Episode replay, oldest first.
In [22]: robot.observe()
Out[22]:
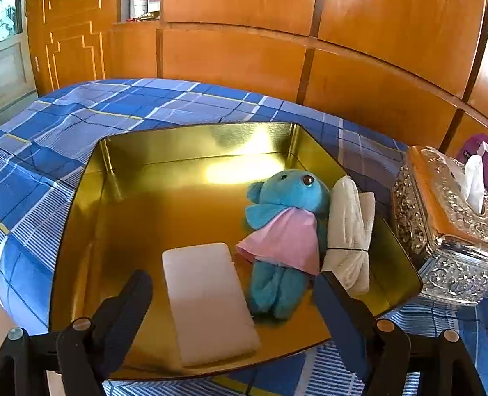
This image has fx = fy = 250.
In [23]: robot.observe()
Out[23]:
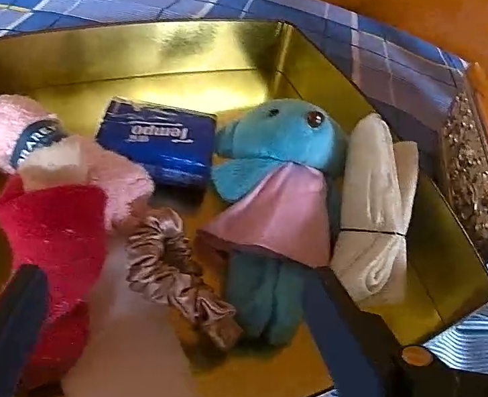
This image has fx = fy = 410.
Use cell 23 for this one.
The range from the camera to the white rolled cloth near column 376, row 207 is 21.4 cm.
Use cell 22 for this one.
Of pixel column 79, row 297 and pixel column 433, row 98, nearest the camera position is pixel column 79, row 297.
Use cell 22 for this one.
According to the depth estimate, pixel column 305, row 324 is 18.6 cm from the camera.
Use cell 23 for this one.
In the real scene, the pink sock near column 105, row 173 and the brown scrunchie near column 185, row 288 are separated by 7.0 cm, point to point.
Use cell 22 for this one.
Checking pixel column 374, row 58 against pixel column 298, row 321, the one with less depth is pixel column 298, row 321.
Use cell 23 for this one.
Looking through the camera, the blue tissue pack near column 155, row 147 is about 23.5 cm away.
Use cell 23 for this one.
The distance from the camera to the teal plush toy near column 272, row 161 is 23.1 cm.
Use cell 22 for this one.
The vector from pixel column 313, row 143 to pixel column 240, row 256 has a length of 17.5 cm.
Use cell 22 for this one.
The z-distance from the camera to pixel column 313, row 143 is 31.2 cm.
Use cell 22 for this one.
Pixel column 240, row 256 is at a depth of 22.9 cm.
